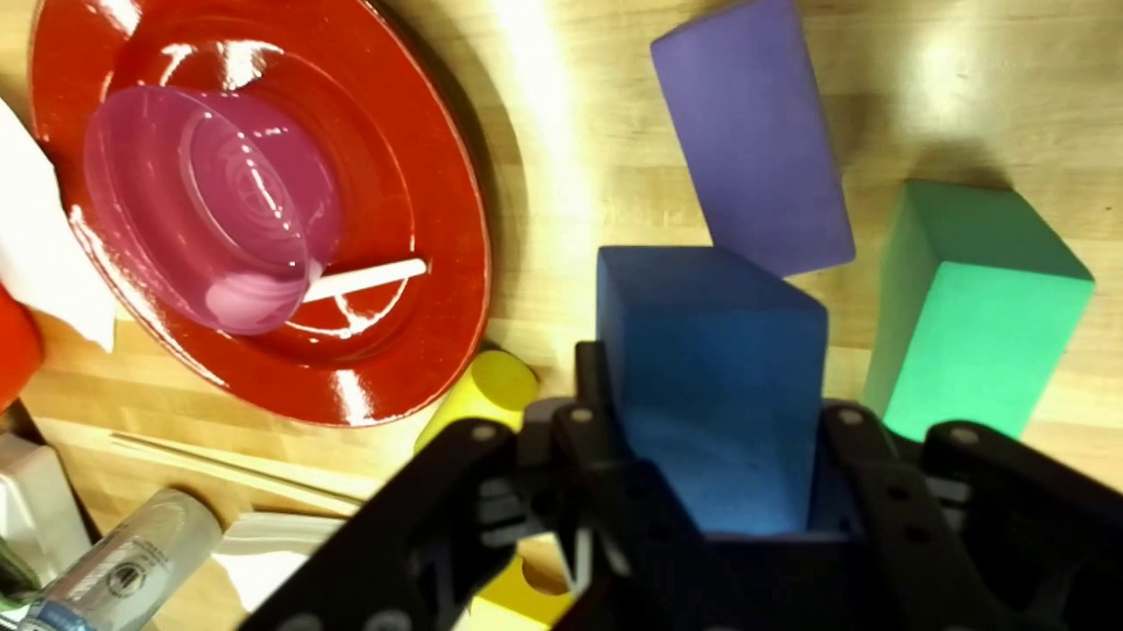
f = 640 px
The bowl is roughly 12.4 centimetres across.
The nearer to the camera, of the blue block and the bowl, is the blue block.
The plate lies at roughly 28.5 centimetres from the camera.
